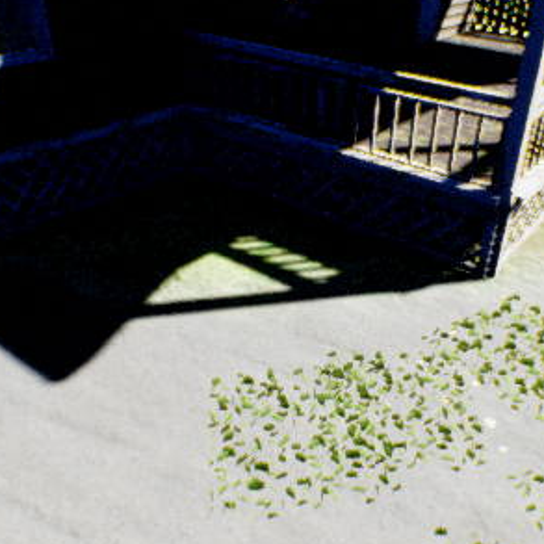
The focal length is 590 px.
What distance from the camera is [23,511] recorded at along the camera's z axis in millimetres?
4248

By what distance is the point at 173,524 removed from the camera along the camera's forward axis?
4.11 metres

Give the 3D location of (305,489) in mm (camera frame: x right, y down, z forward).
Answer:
(264, 1597, 4305)

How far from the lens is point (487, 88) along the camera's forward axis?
34.2 ft

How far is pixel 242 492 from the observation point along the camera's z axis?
4.31m

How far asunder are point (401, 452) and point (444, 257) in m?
3.14

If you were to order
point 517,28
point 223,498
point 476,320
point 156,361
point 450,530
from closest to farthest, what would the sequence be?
point 450,530 → point 223,498 → point 156,361 → point 476,320 → point 517,28

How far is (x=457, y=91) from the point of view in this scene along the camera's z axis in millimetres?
6135

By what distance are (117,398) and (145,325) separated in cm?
103

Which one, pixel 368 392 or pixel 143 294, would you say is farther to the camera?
pixel 143 294

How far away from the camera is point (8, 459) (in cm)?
465

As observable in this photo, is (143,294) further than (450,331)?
Yes

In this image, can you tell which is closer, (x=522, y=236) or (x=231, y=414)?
(x=231, y=414)

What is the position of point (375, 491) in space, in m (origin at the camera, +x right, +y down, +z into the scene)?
(0.78, 1.62, 4.28)

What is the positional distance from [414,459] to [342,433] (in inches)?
24.3

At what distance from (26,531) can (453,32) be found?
14.7 meters

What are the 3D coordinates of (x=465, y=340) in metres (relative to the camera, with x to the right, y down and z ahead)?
(1.96, 0.70, 5.78)

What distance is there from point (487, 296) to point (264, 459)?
3.33 m

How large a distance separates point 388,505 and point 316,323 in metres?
2.24

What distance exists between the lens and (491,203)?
6.19m

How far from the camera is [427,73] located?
11284 millimetres

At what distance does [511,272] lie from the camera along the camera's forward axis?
22.6ft

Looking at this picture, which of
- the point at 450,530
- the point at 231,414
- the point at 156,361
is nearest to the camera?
the point at 450,530
